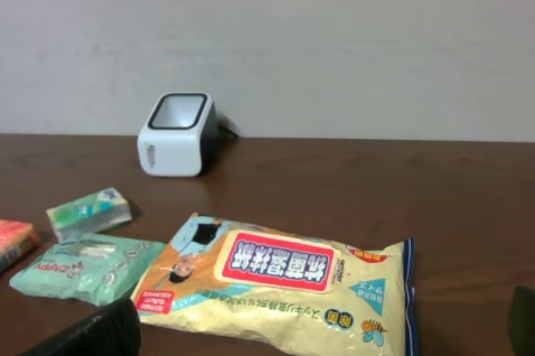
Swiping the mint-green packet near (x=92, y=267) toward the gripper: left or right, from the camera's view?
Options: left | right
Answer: right
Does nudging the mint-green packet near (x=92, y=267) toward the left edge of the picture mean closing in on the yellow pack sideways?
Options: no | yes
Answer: no
